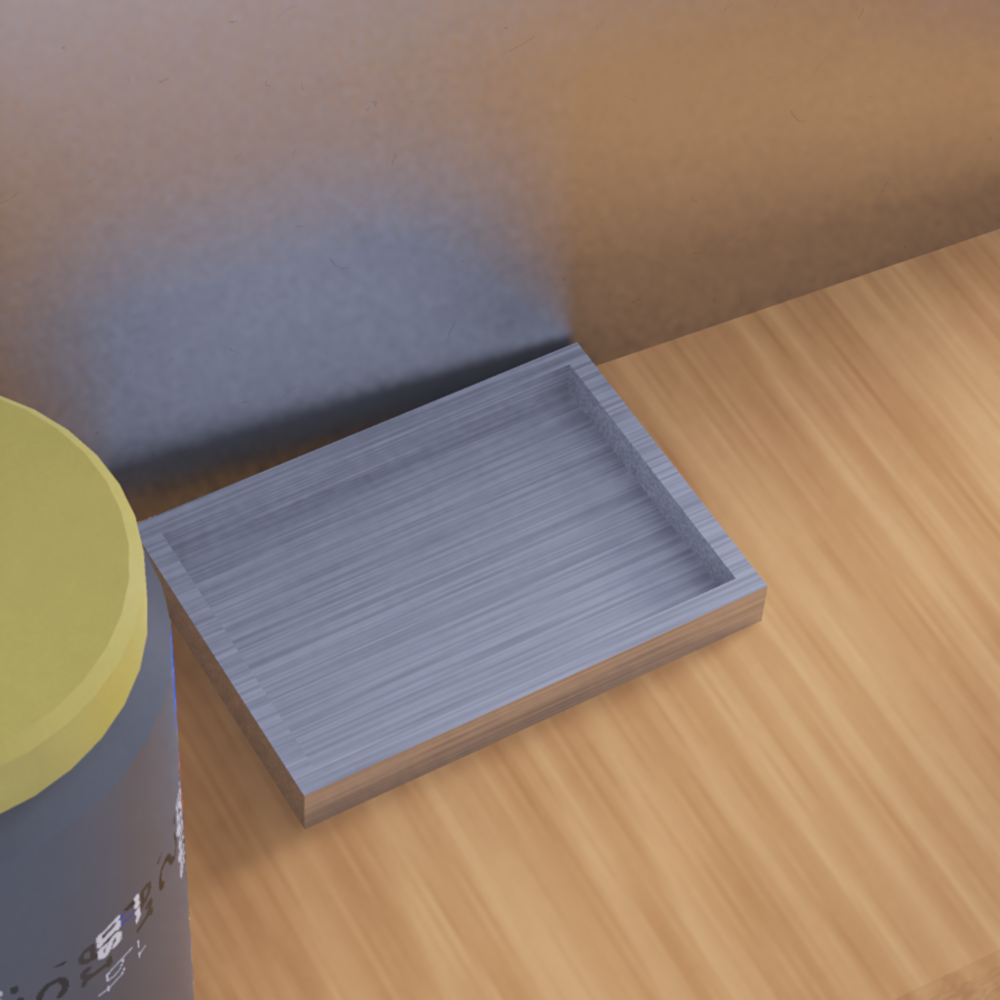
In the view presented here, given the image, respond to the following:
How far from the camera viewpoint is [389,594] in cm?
62.5

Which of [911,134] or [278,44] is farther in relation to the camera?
[911,134]

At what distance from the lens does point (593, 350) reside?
0.664 meters

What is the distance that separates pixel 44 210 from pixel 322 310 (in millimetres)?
72

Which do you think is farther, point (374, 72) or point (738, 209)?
point (738, 209)

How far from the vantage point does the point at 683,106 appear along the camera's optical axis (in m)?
0.619

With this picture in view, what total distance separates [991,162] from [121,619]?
0.926ft

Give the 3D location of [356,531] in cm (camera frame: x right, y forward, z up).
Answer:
(-2.8, 63.4, -0.6)

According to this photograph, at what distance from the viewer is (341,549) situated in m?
0.631

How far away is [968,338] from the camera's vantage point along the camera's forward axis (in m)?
0.677

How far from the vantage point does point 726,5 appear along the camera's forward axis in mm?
603

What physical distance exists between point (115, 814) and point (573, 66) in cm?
19.0

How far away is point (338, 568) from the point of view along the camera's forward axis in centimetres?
62.8

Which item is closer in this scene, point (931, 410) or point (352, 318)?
point (352, 318)

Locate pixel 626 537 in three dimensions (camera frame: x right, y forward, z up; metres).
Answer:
(0.025, 0.636, -0.007)

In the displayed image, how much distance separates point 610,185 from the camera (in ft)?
2.055

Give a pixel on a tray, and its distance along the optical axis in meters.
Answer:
[446,581], 0.627 meters

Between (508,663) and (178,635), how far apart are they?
64 mm
